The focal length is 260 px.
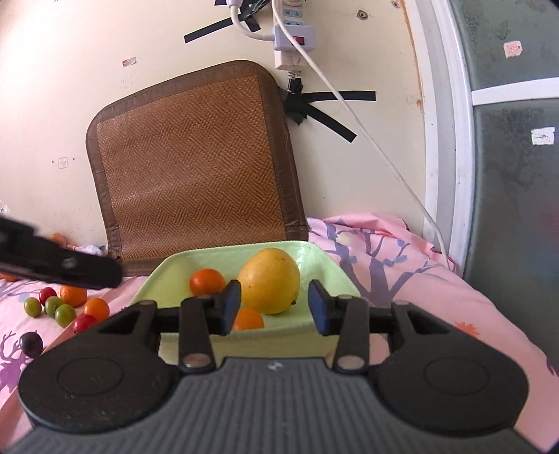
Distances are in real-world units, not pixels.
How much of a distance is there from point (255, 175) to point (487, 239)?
1.289 feet

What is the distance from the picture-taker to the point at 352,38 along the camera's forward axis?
380 millimetres

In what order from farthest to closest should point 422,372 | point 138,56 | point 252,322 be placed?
point 138,56, point 252,322, point 422,372

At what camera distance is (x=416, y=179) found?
17.60 inches

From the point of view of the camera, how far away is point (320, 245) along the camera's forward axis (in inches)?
15.49

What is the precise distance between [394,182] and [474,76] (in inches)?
9.99

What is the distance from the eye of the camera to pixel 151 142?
16.32 inches

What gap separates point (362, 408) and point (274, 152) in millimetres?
401

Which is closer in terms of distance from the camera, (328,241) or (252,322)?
(252,322)

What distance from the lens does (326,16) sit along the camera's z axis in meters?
0.368

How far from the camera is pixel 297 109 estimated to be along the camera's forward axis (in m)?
0.412

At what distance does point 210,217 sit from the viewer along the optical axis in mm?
441

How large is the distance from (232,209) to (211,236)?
0.060 m

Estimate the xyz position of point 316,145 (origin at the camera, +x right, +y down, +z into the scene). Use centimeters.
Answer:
(7.5, -13.5, 43.4)

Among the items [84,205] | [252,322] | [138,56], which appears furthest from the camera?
[84,205]

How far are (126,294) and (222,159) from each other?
25.8 centimetres

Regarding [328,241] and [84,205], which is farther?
[84,205]

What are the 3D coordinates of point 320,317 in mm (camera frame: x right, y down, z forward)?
(19, 38, 98)

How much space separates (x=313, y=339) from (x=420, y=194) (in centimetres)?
42.0

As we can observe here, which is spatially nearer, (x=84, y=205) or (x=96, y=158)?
(x=96, y=158)

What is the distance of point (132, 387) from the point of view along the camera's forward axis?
0.041m

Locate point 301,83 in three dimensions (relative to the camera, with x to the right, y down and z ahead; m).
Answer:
(0.049, -0.243, 0.404)

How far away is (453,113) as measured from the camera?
1.170ft
